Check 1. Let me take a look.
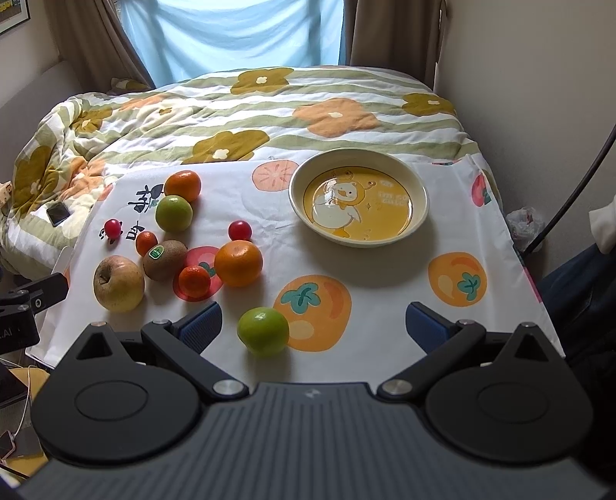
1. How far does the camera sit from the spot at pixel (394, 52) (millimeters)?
1300 mm.
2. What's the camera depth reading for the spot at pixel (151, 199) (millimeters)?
453 mm.
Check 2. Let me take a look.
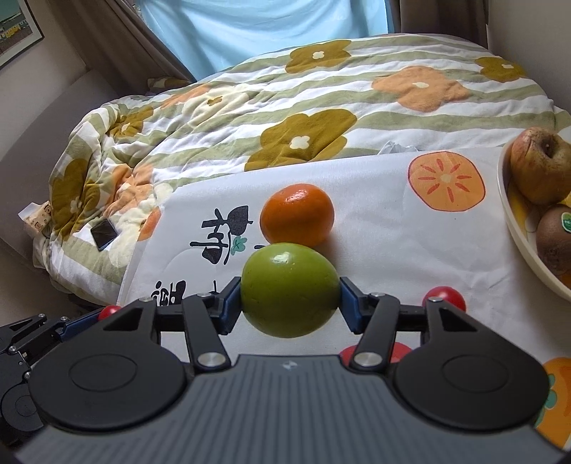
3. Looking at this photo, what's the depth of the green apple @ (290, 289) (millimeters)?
113 mm.
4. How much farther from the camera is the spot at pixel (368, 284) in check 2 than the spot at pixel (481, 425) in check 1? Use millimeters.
162 mm.
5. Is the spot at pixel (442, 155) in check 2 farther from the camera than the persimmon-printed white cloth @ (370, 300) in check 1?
No.
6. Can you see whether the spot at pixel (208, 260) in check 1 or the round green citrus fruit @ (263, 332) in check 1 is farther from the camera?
The spot at pixel (208, 260) in check 1.
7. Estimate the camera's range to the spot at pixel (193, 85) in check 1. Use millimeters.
1188 mm.
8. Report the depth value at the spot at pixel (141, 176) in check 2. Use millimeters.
810 mm.
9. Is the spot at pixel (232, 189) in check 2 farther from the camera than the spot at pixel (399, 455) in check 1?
Yes.
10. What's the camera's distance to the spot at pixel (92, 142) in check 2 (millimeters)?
751 mm.
